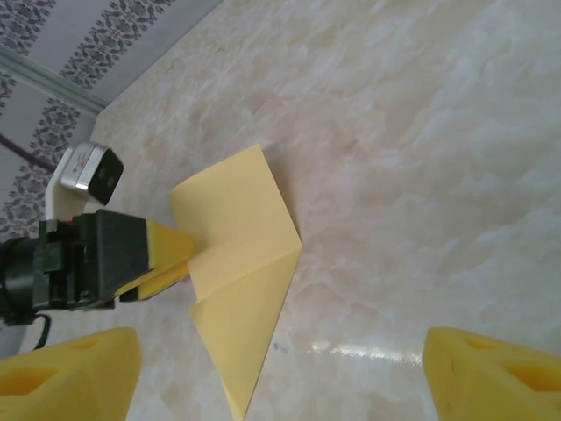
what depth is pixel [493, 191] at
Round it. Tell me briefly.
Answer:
Around 7 inches.
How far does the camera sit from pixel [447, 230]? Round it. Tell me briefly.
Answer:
It's roughly 8 inches from the lens.
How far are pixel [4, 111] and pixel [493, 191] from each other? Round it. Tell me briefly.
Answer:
Looks like 35 inches.
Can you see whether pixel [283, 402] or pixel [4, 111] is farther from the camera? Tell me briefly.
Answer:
Pixel [4, 111] is deeper.
